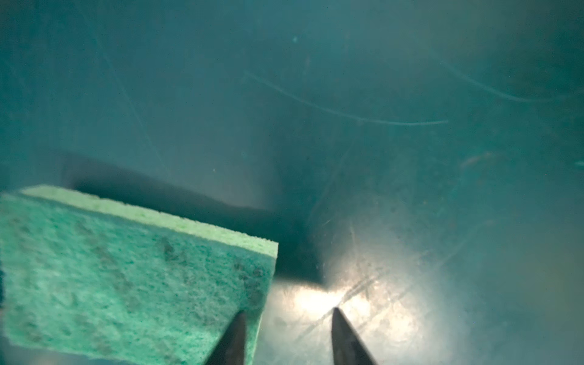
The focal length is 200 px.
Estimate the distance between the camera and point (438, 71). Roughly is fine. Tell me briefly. 8 centimetres, roughly.
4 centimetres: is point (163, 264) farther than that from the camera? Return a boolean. true
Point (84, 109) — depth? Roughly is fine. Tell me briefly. 10 centimetres, roughly.
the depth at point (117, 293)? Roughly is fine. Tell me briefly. Approximately 9 centimetres.
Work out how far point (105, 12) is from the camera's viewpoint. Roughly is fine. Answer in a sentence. That's 9 centimetres.
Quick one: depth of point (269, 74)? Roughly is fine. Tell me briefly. Estimated at 9 centimetres.
